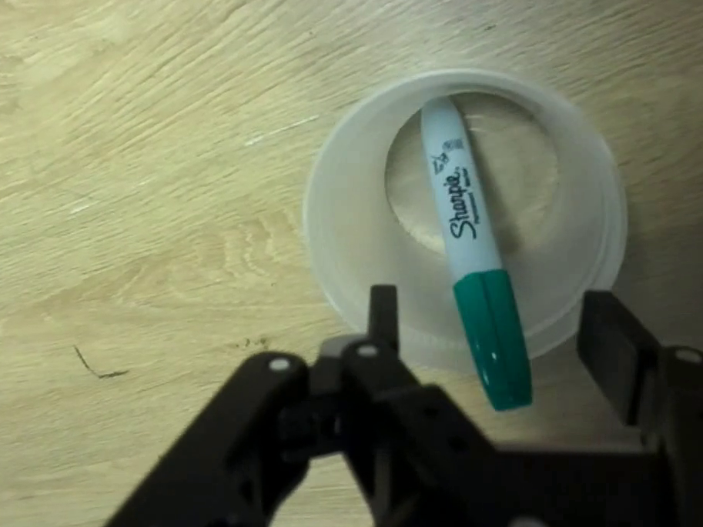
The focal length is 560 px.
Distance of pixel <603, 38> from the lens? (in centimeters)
about 23.4 centimeters
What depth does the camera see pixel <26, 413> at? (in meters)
about 0.425 meters
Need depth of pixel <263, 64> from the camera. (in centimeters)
about 27.5 centimeters
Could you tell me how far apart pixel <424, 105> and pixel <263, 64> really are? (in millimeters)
about 84 millimeters
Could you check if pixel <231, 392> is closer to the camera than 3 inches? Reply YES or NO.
NO
